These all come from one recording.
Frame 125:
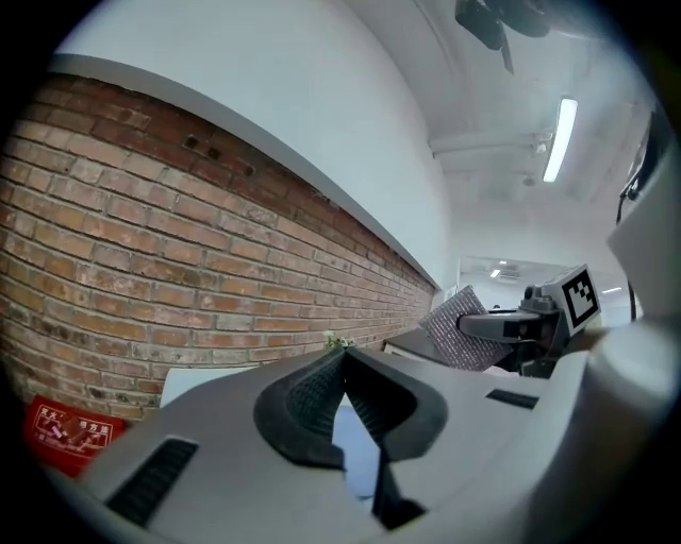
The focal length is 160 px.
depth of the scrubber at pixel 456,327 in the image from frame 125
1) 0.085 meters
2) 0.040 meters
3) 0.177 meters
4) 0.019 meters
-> 3
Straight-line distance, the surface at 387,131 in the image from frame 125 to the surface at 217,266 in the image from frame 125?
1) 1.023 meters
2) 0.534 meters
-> 1
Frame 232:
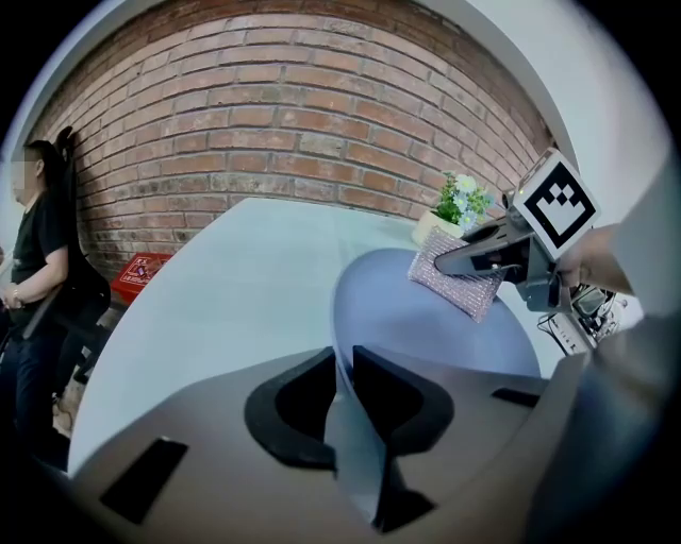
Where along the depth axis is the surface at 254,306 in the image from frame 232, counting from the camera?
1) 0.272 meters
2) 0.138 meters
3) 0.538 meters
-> 2
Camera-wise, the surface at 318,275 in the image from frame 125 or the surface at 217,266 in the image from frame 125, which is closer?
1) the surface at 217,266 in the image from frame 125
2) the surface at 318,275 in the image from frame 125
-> 1
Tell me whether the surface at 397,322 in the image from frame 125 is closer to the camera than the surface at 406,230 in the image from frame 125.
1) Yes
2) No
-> 2
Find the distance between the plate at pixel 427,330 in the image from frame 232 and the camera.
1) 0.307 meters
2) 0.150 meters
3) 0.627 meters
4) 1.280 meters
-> 2
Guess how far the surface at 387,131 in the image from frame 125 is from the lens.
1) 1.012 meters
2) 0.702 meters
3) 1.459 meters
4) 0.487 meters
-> 2
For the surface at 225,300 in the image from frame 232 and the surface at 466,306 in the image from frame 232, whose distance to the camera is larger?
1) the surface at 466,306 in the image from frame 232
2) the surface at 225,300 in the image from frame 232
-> 1
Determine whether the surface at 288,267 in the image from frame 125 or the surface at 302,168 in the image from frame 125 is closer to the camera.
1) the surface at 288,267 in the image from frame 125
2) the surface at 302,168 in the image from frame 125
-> 2
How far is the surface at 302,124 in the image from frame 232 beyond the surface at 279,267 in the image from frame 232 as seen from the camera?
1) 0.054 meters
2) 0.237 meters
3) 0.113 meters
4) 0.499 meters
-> 3
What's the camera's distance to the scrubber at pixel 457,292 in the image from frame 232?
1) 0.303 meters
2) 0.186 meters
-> 2
